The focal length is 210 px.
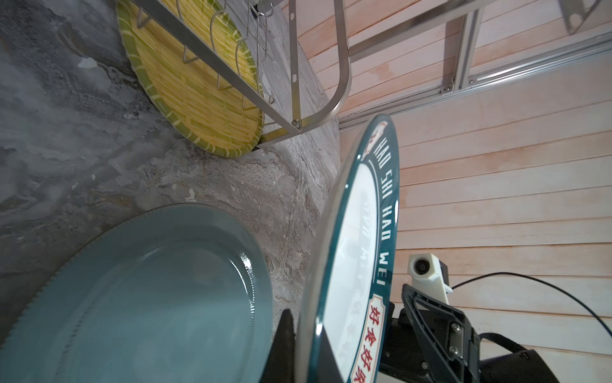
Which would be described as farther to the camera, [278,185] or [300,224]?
[300,224]

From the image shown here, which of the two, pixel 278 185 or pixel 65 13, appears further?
pixel 278 185

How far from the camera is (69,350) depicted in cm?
12.4

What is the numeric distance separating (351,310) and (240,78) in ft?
0.64

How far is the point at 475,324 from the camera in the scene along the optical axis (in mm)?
533

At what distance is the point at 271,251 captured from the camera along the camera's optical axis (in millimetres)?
326

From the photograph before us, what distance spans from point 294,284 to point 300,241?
7.3 cm

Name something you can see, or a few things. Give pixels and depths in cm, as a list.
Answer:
- yellow plate [192,90]: 22.4 cm

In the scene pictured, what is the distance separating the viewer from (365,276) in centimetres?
19.1

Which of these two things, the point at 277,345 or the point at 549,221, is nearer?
the point at 277,345

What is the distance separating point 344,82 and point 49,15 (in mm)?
246

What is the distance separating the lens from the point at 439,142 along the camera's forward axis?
2.201ft

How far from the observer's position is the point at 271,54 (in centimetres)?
40.4

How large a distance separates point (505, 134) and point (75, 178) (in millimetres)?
870

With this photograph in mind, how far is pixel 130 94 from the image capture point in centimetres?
18.1

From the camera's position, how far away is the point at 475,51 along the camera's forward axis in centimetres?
57.8

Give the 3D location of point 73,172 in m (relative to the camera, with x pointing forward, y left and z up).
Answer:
(0.144, 0.152, 0.016)

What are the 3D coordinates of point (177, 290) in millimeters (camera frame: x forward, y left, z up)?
(187, 106, -76)
